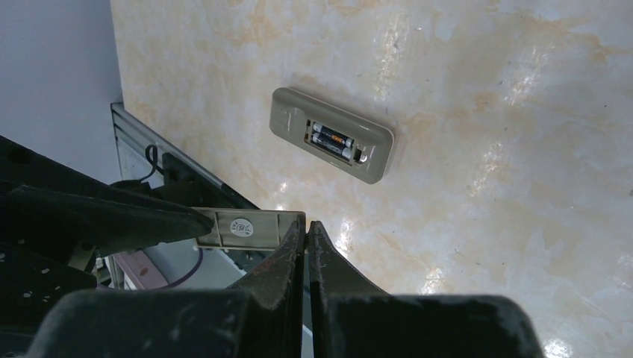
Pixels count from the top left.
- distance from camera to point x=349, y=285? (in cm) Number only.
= 7.7
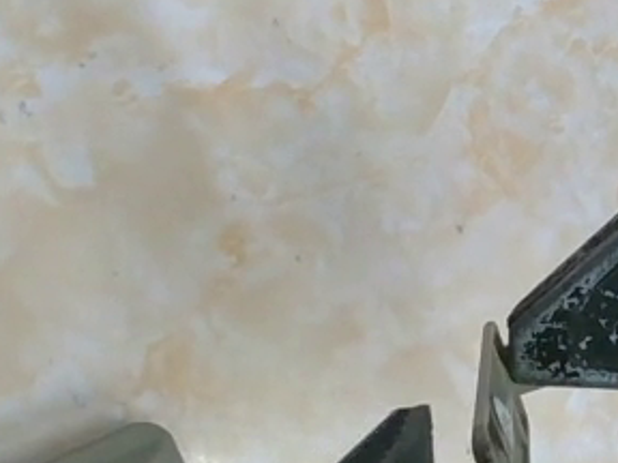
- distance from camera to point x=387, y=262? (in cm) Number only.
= 35.3
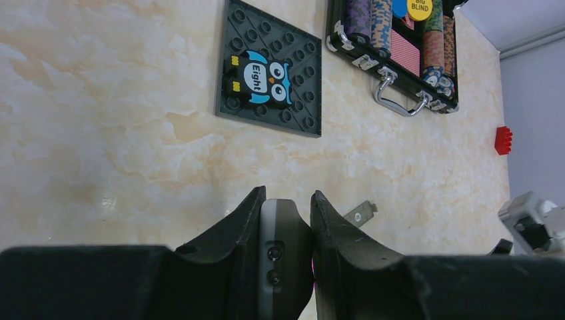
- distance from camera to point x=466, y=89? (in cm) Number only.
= 63.2
